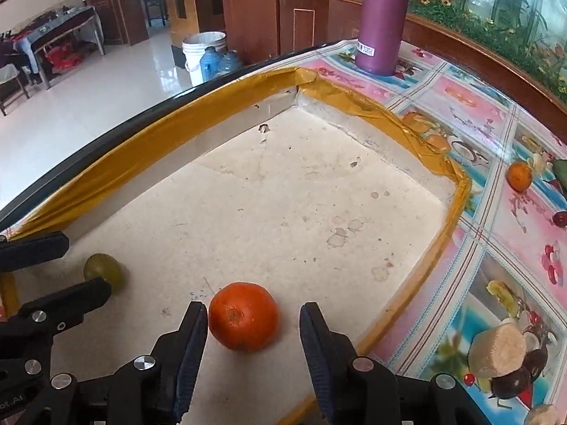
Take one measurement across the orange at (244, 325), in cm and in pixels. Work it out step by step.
Real size ≈ 3.5 cm
Edges: (244, 282), (244, 352)
Size in pixels = 352 − 282 = 70 px
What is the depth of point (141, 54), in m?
2.460
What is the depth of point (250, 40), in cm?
128.3
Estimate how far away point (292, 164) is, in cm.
21.8
